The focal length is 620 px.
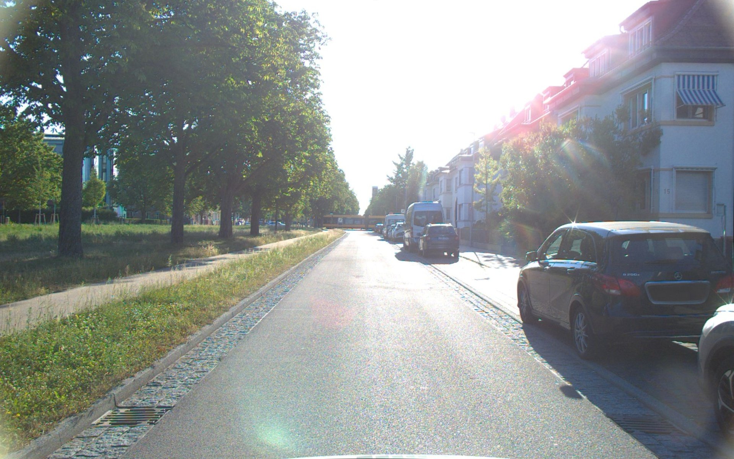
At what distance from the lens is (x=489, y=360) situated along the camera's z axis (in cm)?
707

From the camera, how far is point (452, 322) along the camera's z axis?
32.6 ft

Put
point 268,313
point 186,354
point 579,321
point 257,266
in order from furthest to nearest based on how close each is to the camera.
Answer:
point 257,266 → point 268,313 → point 579,321 → point 186,354

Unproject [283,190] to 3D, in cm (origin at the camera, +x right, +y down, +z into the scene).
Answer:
(-691, -258, 4739)

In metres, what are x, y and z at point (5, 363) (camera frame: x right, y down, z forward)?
(-3.33, 1.19, 5.59)

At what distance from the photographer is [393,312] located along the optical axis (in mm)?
10701

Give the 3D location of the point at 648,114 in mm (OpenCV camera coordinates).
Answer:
(9604, -3696, 21539)

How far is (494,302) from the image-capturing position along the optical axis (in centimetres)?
1257

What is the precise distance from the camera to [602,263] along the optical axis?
7.00 m

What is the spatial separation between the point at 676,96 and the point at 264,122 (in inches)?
616

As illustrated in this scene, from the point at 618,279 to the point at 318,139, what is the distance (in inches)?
1271

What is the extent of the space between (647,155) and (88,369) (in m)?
20.7

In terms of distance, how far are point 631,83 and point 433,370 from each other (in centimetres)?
2056

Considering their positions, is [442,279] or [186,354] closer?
[186,354]

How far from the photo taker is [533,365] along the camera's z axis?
6961 millimetres

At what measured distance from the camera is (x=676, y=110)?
69.2 feet

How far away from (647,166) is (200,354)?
1932cm

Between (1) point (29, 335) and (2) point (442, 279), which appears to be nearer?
(1) point (29, 335)

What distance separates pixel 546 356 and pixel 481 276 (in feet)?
36.3

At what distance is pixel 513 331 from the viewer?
931cm

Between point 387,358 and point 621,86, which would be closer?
point 387,358

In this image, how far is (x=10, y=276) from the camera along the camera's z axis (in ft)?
40.6

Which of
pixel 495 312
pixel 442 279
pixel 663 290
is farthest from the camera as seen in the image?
pixel 442 279
